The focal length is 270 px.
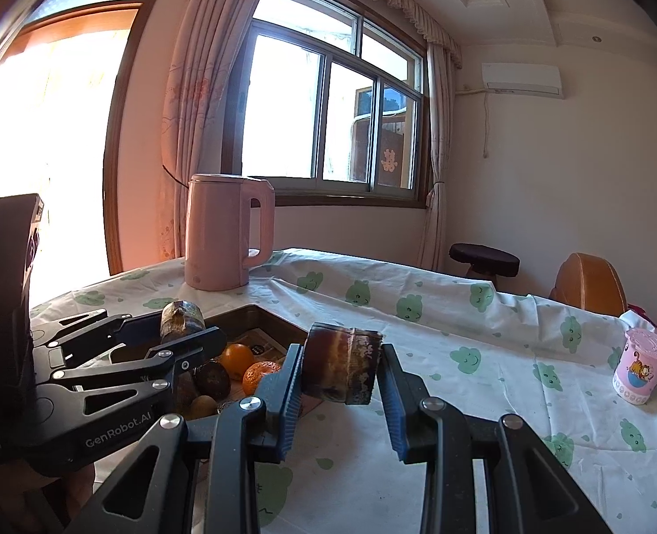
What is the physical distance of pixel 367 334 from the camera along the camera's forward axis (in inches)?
4.18

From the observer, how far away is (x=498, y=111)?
185.1cm

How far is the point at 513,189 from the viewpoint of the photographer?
1923 millimetres

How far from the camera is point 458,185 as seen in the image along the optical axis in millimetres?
2301

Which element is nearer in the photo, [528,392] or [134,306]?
[528,392]

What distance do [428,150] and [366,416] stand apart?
2419 millimetres

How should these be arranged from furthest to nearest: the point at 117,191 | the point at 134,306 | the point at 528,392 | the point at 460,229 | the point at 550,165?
the point at 460,229, the point at 550,165, the point at 117,191, the point at 134,306, the point at 528,392

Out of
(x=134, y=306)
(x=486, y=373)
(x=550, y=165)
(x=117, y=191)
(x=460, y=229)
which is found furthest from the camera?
(x=460, y=229)

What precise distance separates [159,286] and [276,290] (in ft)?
0.796

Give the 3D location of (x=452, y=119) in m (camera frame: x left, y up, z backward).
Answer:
(-1.202, 1.483, -2.199)

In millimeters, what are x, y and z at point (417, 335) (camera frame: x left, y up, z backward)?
(-129, -98, -369)

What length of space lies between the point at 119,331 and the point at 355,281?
1.274 ft

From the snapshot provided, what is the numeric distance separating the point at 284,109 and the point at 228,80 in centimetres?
41.2

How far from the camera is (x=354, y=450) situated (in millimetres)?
184

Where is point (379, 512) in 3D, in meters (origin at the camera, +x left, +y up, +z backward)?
(-0.033, -0.166, -0.125)

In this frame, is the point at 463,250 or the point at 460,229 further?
the point at 460,229

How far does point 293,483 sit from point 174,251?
3.399ft

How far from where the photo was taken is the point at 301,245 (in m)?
1.530

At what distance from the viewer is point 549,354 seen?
0.960ft

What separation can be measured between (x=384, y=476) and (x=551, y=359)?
322mm

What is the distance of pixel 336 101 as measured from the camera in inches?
60.96

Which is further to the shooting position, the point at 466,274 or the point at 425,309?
the point at 466,274

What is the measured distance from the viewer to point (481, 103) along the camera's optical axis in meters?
1.955
